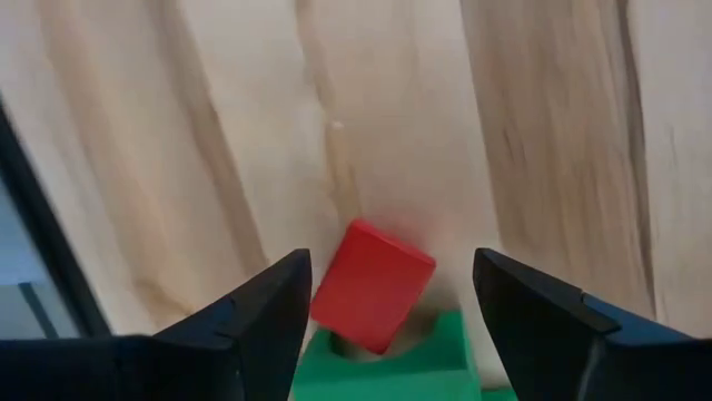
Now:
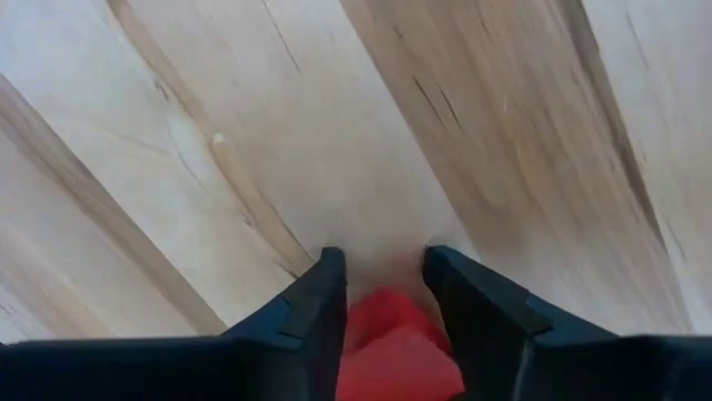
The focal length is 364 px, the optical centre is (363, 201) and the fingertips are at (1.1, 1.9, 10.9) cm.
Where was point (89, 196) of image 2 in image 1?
[206, 135]
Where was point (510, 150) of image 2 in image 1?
[557, 203]
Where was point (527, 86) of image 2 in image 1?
[585, 157]
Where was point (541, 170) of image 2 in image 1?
[577, 224]
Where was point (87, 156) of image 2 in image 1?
[222, 105]
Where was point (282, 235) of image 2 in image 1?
[353, 212]
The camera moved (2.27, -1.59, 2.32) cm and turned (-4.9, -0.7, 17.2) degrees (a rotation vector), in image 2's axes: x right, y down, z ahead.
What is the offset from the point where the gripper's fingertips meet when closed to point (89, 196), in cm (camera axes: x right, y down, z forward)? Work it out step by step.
Match in image 1: (206, 135)
Lens distortion: small
Corrected for the turn = (206, 135) rotated by (4.9, 0.7, -17.2) degrees = (192, 153)
Parallax in x = 192 - 89 = 103 px
Pixels from centre = 192 - 363 = -171 px
Depth = (focal length * move right - pixels from centre * move ahead) / parallax = (364 * 2.27 - (-171) * 2.32) / 103 = (826.28 - (-396.72)) / 103 = 1223 / 103 = 11.9 cm
Right of the camera = (x - centre x) * depth / focal length = (89 - 363) * 11.9 / 364 = -9.0 cm
Down from the camera = (y - centre y) * depth / focal length = (196 - 201) * 11.9 / 364 = -0.2 cm
Offset = (right, down, depth) - fingertips = (-9.0, -0.2, 11.9) - (1.1, 1.9, 10.9) = (-10.1, -2.1, 1.0) cm
Would closing now pinch that exact spot? no
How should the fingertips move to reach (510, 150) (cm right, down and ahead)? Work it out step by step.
Match in image 1: (557, 203)
Lens distortion: small
Corrected for the turn = (557, 203) rotated by (4.9, 0.7, -17.2) degrees = (552, 113)
Parallax in x = 552 - 510 = 42 px
Pixels from centre = 552 - 363 = 189 px
Depth = (focal length * move right - pixels from centre * move ahead) / parallax = (364 * 2.27 - 189 * 2.32) / 42 = (826.28 - 438.48) / 42 = 387.8 / 42 = 9.2 cm
Right of the camera = (x - centre x) * depth / focal length = (510 - 363) * 9.2 / 364 = 3.7 cm
Down from the camera = (y - centre y) * depth / focal length = (150 - 201) * 9.2 / 364 = -1.3 cm
Offset = (right, down, depth) - fingertips = (3.7, -1.3, 9.2) - (1.1, 1.9, 10.9) = (2.6, -3.2, -1.7) cm
Would closing now pinch that exact spot? no
